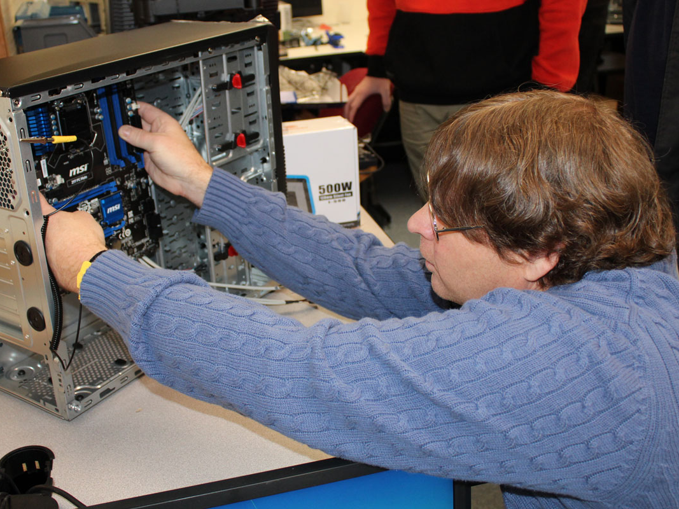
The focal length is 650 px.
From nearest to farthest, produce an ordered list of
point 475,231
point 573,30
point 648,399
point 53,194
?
point 648,399
point 475,231
point 53,194
point 573,30

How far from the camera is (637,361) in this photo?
2.25ft

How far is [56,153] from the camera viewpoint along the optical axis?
1.01 metres

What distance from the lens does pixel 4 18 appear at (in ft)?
6.67

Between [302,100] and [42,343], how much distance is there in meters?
2.19

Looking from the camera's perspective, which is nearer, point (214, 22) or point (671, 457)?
point (671, 457)

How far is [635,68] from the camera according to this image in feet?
4.46

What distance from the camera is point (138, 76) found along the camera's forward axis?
3.46ft

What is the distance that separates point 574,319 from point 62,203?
0.78 meters

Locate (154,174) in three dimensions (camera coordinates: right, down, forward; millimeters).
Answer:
(-340, -147, 1196)

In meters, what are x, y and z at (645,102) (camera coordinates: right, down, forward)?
(0.63, -0.31, 1.36)

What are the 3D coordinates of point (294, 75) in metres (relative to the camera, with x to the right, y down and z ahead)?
(-0.23, -0.89, 3.25)

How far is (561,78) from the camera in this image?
197 centimetres

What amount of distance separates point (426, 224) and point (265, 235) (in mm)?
360

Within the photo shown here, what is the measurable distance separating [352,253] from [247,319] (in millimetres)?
407

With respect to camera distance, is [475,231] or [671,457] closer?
[671,457]

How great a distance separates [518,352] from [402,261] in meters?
0.47

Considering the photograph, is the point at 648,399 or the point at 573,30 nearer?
the point at 648,399

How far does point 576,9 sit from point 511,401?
1555 mm

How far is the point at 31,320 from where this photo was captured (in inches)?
40.0

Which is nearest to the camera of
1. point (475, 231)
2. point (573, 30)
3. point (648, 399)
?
point (648, 399)

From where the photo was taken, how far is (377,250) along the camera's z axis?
1186 millimetres

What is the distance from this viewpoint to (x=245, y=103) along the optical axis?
1.33m
